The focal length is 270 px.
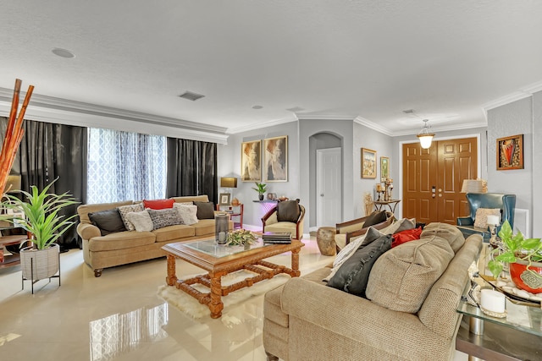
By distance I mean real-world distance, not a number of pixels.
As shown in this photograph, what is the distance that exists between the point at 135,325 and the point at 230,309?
80cm

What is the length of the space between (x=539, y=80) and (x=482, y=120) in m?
2.43

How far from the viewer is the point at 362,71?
129 inches

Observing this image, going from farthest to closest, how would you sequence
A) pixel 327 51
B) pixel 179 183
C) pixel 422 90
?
pixel 179 183 > pixel 422 90 > pixel 327 51

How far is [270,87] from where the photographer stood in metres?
3.85

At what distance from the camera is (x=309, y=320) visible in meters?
1.52

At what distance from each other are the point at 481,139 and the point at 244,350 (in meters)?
6.61

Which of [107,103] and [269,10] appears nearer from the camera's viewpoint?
[269,10]

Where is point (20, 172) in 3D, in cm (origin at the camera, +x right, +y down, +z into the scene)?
(-390, -13, 428)

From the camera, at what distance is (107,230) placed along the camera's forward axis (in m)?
3.86

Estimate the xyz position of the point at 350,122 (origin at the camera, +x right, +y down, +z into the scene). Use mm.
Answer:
(1578, -1164, 5473)

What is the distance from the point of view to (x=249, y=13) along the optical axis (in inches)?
84.0

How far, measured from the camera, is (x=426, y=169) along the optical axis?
680 cm

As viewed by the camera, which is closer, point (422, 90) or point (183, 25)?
point (183, 25)

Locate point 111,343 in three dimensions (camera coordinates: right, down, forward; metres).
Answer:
(-1.19, 1.22, 2.04)

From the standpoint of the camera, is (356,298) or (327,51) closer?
(356,298)

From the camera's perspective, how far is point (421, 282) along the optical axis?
129cm

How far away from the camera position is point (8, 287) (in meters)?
3.07

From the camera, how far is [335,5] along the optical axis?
6.70 ft

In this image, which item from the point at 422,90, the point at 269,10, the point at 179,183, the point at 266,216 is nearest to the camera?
the point at 269,10

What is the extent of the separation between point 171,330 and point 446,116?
5.92 meters

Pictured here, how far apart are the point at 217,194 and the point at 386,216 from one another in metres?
4.27

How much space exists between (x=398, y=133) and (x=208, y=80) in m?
5.33
